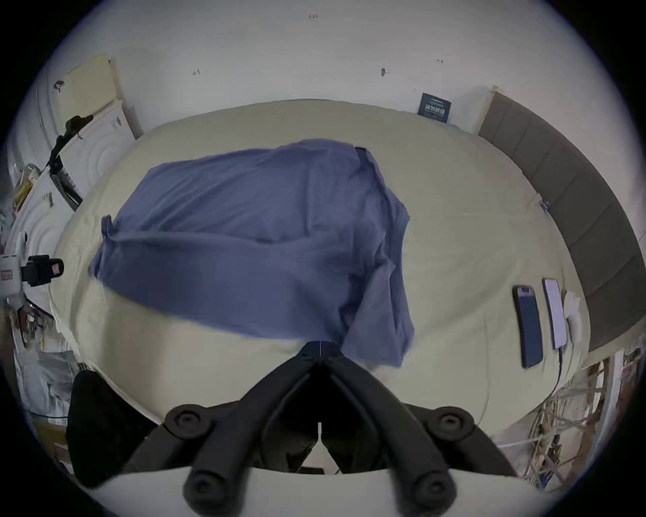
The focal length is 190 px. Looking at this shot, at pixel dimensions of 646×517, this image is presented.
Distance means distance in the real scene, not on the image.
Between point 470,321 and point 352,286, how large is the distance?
17.8 cm

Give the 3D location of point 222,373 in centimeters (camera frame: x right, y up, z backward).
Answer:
(-11.3, -12.8, -17.1)

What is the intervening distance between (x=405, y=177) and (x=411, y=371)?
34.6 centimetres

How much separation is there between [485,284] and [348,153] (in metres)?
0.331

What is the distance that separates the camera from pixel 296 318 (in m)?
0.208

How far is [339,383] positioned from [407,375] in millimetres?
160

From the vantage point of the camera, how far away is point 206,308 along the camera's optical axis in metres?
0.207

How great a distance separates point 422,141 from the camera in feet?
1.534

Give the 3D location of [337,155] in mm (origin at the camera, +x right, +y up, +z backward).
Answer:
(27, 191, -319)

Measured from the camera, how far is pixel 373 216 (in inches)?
11.12

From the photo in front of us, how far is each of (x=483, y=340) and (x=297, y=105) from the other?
3.184 ft

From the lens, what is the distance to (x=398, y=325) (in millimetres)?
195

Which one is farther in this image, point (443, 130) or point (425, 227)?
point (443, 130)

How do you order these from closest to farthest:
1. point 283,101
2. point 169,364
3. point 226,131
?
1. point 169,364
2. point 226,131
3. point 283,101

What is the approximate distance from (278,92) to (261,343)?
1.091 m

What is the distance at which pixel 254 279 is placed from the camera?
8.98 inches

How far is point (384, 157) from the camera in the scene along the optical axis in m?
0.385

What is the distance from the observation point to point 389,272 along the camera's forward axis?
8.67 inches

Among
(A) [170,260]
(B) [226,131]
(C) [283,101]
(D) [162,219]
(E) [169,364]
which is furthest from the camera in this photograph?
(C) [283,101]

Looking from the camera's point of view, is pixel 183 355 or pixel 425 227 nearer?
pixel 183 355

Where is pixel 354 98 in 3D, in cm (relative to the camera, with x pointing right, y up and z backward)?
(15.6, 80.6, -72.9)

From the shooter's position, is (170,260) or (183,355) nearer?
(183,355)

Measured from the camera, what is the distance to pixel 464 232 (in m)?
0.278
